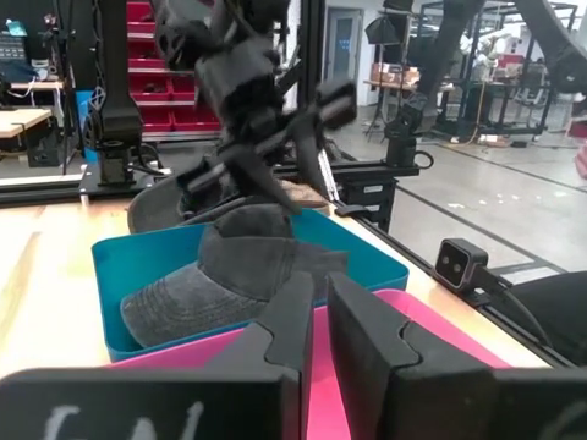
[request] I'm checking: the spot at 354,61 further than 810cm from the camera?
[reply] no
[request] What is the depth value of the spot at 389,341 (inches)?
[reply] 2.7in
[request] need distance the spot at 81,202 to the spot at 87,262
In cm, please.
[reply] 25.0cm
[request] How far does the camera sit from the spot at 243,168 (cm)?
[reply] 34.9cm
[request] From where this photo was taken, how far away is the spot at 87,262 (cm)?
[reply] 51.3cm
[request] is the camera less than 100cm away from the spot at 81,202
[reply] yes
